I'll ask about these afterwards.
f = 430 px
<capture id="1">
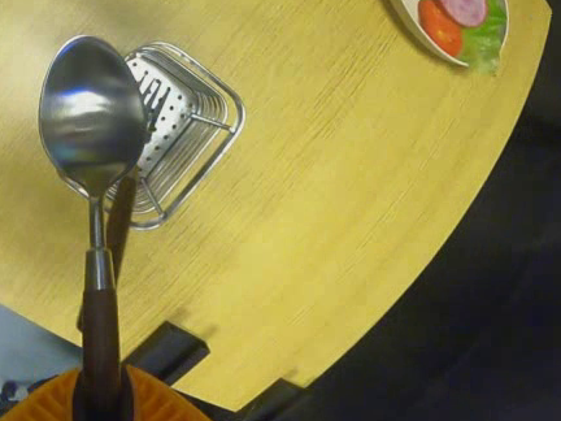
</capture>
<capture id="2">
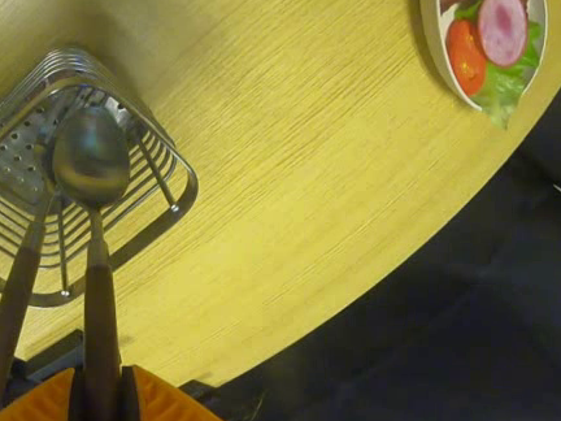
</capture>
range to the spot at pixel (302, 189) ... 32.5 centimeters
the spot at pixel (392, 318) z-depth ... 67.8 centimeters
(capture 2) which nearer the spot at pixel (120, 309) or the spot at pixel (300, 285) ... The spot at pixel (120, 309)
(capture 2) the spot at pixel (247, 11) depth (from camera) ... 22.4 centimeters
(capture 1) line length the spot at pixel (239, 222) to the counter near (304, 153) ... 8.9 centimeters
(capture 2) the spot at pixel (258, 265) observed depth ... 36.1 centimeters
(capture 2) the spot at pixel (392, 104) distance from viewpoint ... 31.6 centimeters
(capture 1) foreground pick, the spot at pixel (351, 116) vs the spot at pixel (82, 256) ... The spot at pixel (82, 256)
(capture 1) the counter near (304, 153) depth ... 36.7 centimeters
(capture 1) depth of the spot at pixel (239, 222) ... 36.7 centimeters
